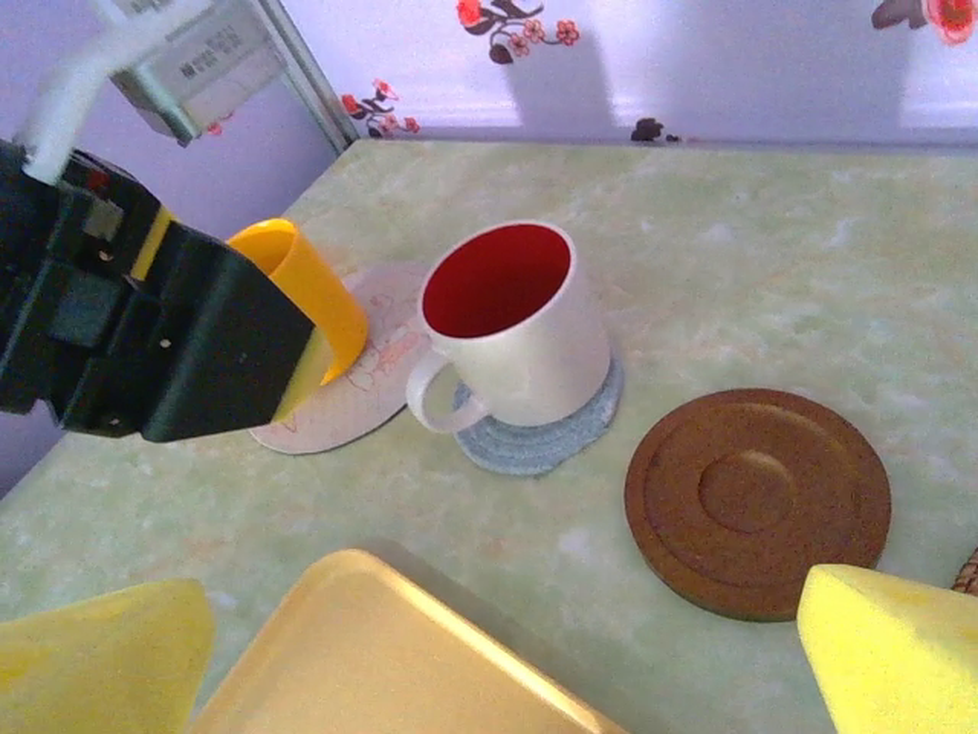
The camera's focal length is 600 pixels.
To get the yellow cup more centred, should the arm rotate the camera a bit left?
yes

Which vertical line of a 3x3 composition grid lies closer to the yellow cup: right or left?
left

